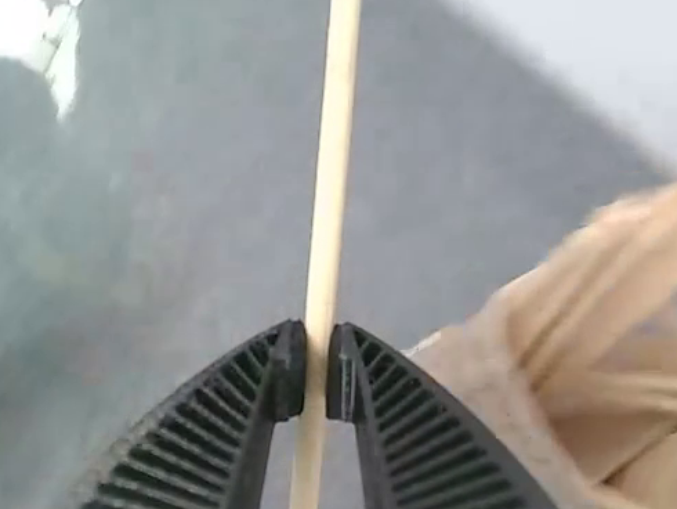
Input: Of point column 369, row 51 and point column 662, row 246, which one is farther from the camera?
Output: Point column 369, row 51
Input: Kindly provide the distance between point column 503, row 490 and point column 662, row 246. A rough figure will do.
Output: 159 millimeters
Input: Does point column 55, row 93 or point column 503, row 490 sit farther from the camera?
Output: Point column 55, row 93
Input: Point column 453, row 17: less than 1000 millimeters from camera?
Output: Yes
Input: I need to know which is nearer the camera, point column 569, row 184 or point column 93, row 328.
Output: Point column 93, row 328
